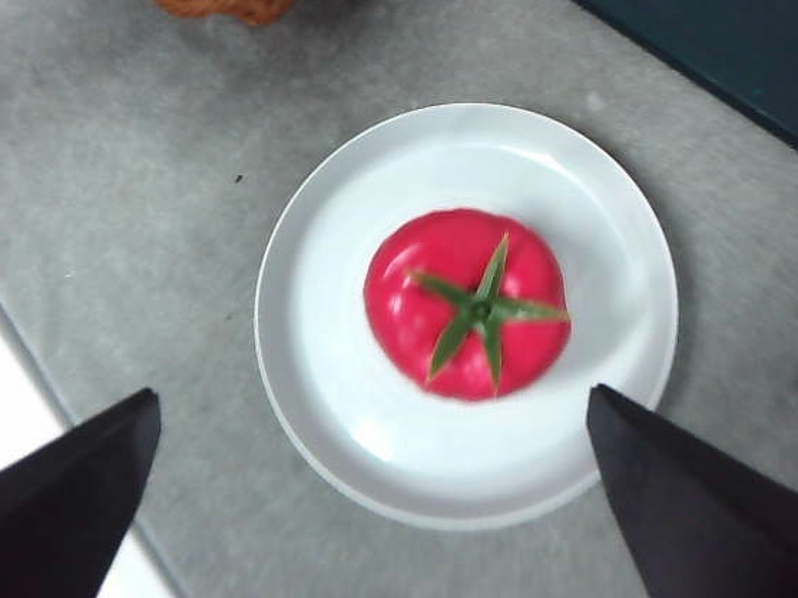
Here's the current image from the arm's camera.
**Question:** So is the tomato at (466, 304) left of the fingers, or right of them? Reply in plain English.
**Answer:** Horizontally, the tomato at (466, 304) is offset from the gripper to the right.

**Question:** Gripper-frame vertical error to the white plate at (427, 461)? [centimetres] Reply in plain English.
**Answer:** For the arm to point straight at the white plate at (427, 461), its up/down shift in the tool frame is 11.5 centimetres down.

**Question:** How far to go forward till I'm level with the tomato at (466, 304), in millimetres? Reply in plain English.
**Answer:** Only counting the approach direction, the tomato at (466, 304) is forward of the fingertip plane by 109 millimetres.

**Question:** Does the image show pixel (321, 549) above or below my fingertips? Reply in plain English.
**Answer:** Pixel (321, 549) appears below the fingertips in the image.

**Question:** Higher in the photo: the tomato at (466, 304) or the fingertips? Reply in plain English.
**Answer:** In the photo, the tomato at (466, 304) appears higher than the fingertips.

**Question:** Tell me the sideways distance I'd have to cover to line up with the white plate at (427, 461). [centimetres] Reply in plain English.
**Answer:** Laterally, the white plate at (427, 461) lies away from the gripper tips by 2.3 centimetres to the right.

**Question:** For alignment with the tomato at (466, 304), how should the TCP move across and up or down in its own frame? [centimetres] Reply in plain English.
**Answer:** Aligning the claw with the tomato at (466, 304) in the gripper's frame takes 3.3 centimetres to the right and 3.1 centimetres down.

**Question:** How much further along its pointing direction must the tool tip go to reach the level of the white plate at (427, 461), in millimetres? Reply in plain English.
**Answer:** In the gripper's forward direction, the gap from the tips to the white plate at (427, 461) measures 125 millimetres.

